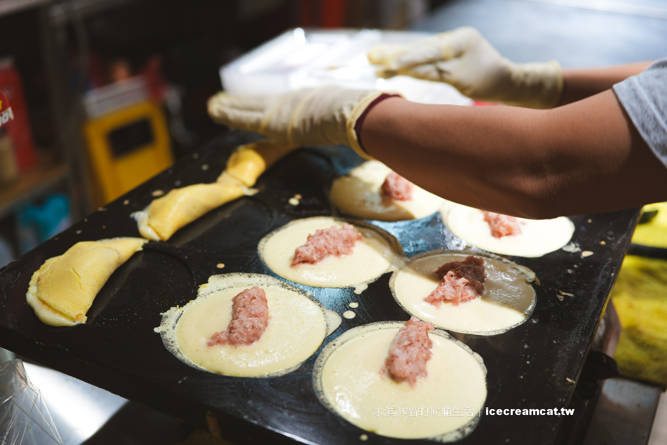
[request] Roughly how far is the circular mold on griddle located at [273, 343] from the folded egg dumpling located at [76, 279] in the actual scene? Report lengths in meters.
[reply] approximately 0.149 meters
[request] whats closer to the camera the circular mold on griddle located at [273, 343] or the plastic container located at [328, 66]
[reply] the circular mold on griddle
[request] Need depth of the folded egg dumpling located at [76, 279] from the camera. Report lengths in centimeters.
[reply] approximately 46.0 centimeters
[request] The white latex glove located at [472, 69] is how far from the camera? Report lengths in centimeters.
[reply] approximately 64.7 centimeters
